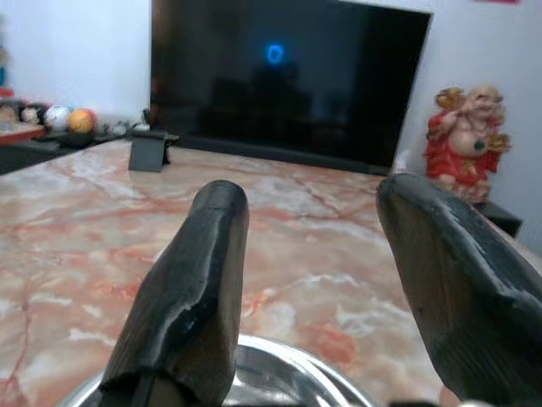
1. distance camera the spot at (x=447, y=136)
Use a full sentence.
The spot at (x=447, y=136) lies at roughly 50.5 inches from the camera.
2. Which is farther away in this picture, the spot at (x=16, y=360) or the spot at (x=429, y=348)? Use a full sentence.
Of the spot at (x=16, y=360) and the spot at (x=429, y=348), the one farther from the camera is the spot at (x=16, y=360).
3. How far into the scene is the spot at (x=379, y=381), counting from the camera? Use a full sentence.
The distance between the lens and the spot at (x=379, y=381) is 9.7 inches.
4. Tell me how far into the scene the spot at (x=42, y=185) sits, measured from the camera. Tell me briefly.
The spot at (x=42, y=185) is at a depth of 20.9 inches.
